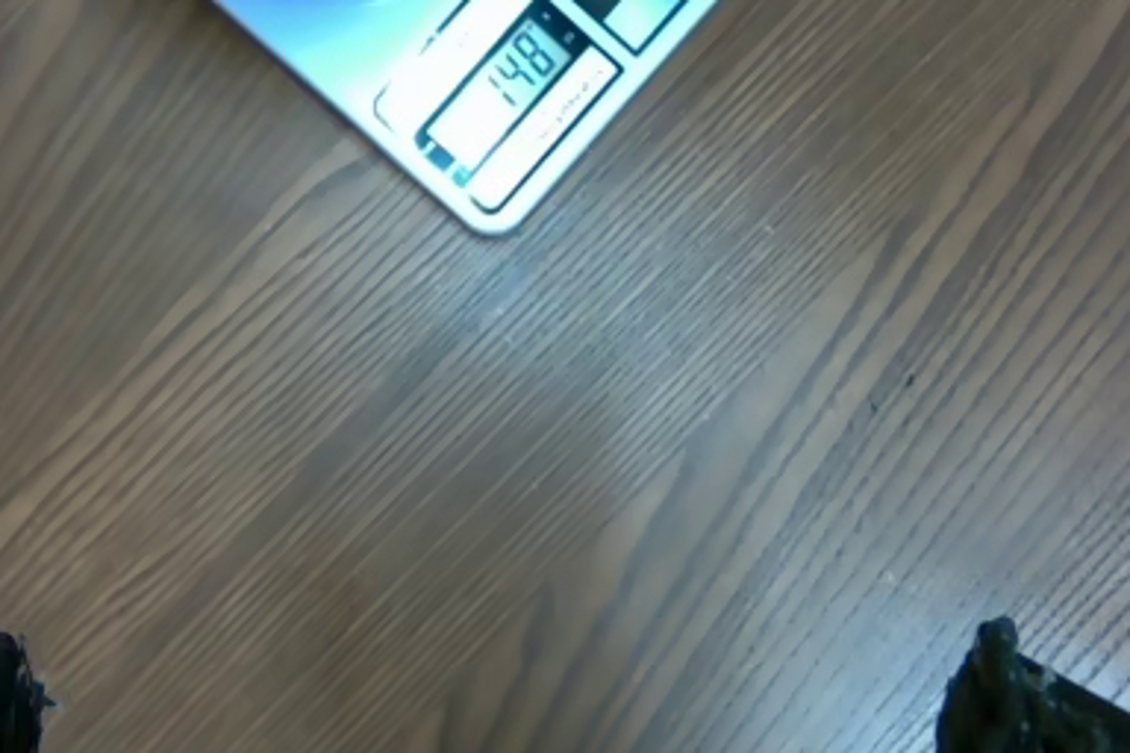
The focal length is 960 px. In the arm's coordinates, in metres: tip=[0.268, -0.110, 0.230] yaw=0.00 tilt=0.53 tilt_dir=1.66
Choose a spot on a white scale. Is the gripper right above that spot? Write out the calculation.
White scale: pixel (481, 22)
Going straight down, the gripper lands at: (531, 493)
Error right in the image ≈ -0.018 m
Error up in the image ≈ 0.158 m
Image right, in the arm's axes = (cos(yaw), sin(yaw)) = (cos(0.00), sin(0.00)) = (1.000, 0.000)
Image up, in the arm's axes = (-sin(yaw), cos(yaw)) = (0.000, 1.000)
Move = error right × image right + error up × image up = -0.018 × (1.000, 0.000) + 0.158 × (0.000, 1.000) = (-0.018, 0.158) m
Goal = tip + move = (0.268, -0.110) + (-0.018, 0.158) = (0.250, 0.048) m
Length of the move = √((-0.018)² + 0.158²) = 0.159 m
Lined up (within 0.02 m)? 0.159 ≥ 0.02, so no
